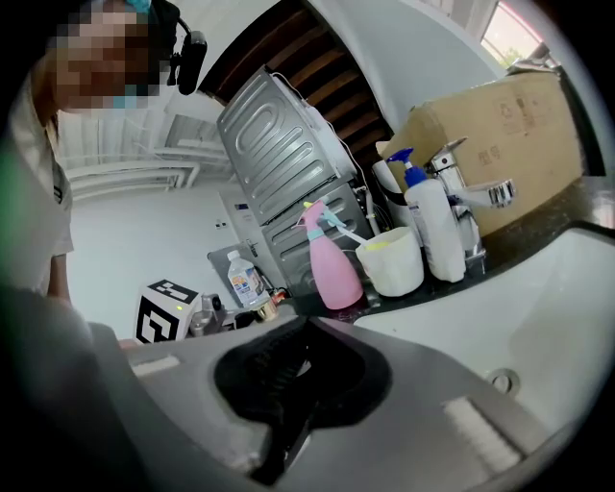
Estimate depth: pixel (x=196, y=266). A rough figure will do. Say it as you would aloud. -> one thousand five hundred seventy millimetres
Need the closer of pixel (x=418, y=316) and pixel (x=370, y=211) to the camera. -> pixel (x=418, y=316)
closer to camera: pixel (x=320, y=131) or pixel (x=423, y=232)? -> pixel (x=423, y=232)
